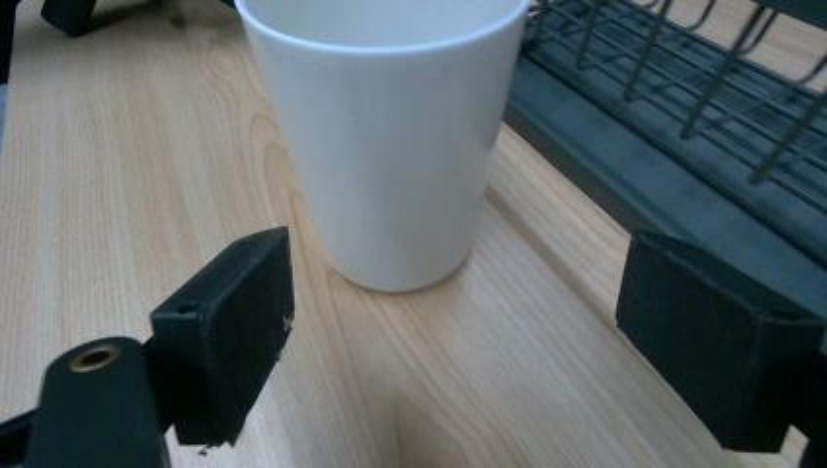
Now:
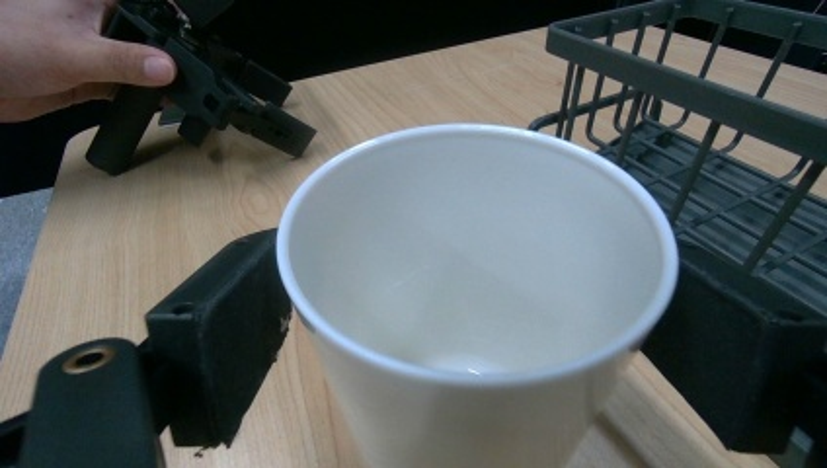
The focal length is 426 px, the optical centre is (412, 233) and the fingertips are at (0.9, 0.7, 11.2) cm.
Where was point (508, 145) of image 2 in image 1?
out of view
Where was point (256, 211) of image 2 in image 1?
[223, 70]
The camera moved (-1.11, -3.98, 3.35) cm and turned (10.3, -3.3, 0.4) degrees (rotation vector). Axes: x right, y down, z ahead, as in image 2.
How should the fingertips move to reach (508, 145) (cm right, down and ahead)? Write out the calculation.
In image 1: out of view, so can't triangulate
Depth ~ 9.8 cm
Right of the camera = (x - centre x) * depth / focal length = (508 - 412) * 9.8 / 426 = 2.2 cm
Down from the camera = (y - centre y) * depth / focal length = (145 - 233) * 9.8 / 426 = -2.0 cm
From the fingertips = (right, down, depth) - fingertips = (2.2, -2.0, 9.8) - (0.9, 0.7, 11.2) = (1.3, -2.7, -1.4) cm
If I closed now, would that point be between the fingertips? no
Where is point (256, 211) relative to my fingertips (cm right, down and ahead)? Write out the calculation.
In image 1: (223, 70)
Lens distortion: small
Corrected for the turn = (223, 70) rotated by (-10.3, 3.3, -0.4) degrees = (259, 157)
Disparity in y = 157 - 211 = -54 px
Pixels from centre = 157 - 233 = -76 px
Depth = (focal length * move down - pixels from centre * move ahead) / disparity = (426 * (-3.98) - (-76) * 3.35) / (-54) = (-1695.48 - (-254.6)) / (-54) = -1440.88 / (-54) = 26.7 cm
Right of the camera = (x - centre x) * depth / focal length = (256 - 412) * 26.7 / 426 = -9.8 cm
Down from the camera = (y - centre y) * depth / focal length = (211 - 233) * 26.7 / 426 = -1.4 cm
From the fingertips = (right, down, depth) - fingertips = (-9.8, -1.4, 26.7) - (0.9, 0.7, 11.2) = (-10.7, -2.1, 15.5) cm
If I closed now, would that point be between the fingertips? no
